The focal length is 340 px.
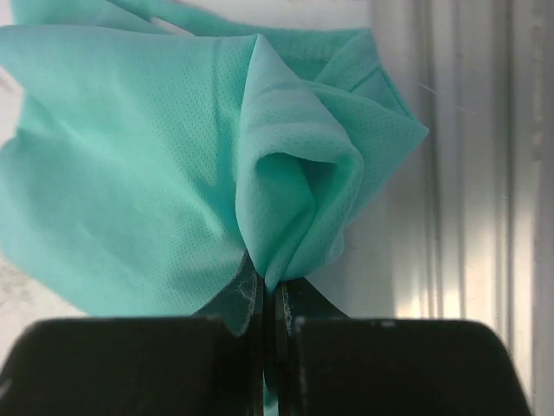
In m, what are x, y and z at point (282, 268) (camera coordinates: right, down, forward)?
(0.002, 0.019, 0.108)

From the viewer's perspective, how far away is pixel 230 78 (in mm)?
135

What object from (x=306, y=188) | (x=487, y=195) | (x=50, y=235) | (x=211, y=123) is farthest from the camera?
(x=50, y=235)

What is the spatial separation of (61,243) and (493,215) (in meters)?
0.223

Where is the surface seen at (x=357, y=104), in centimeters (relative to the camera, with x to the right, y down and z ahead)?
(3.0, -3.8, 12.3)

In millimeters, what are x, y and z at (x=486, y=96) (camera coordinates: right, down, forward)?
(98, -52, 155)

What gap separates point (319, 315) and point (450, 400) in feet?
0.162

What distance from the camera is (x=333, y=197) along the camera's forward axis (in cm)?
11.6

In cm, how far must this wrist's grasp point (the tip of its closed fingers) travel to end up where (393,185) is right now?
6.6

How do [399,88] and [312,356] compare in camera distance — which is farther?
[399,88]

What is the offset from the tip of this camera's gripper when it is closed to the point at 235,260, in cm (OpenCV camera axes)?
(-1.6, 0.2, 0.0)

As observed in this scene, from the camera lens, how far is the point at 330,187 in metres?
0.118

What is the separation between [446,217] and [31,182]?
0.221 metres

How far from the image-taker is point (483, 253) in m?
0.164

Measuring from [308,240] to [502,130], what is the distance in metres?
0.115

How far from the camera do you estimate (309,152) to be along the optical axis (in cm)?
10.9

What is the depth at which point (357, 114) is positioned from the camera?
4.91 inches

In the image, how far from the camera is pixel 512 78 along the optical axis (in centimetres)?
15.1

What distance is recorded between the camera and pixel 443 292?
168mm

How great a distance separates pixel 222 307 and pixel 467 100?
148 millimetres

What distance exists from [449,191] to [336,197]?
8.1 cm

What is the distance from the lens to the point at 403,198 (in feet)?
0.528

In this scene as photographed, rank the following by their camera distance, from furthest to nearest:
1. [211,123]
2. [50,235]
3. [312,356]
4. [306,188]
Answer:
[50,235] → [211,123] → [306,188] → [312,356]

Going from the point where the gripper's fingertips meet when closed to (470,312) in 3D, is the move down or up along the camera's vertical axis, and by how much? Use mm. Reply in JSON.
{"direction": "down", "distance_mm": 31}

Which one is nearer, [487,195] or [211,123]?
[211,123]

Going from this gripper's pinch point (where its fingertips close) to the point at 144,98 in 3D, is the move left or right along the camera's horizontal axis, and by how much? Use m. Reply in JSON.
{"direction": "left", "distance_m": 0.053}

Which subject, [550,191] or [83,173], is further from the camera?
[83,173]
